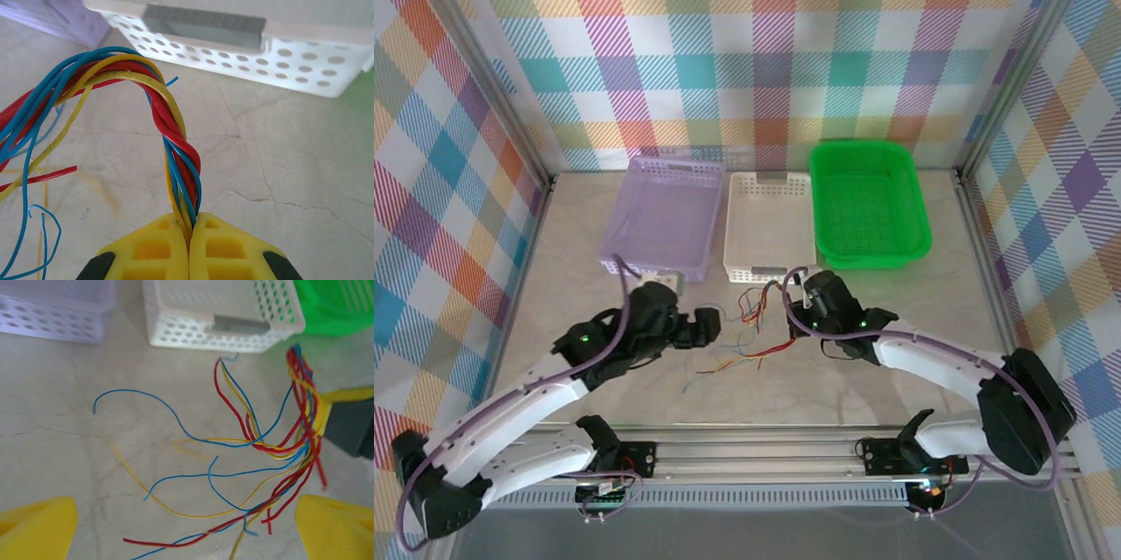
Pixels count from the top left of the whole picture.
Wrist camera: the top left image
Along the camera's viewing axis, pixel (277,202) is 172 mm out.
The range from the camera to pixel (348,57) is 126 mm.
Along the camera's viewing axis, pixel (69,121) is 249 mm out.
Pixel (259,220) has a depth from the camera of 172 mm.
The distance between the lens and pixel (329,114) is 178 mm.
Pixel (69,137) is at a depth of 248 mm.
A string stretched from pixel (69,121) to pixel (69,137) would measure 18 mm.
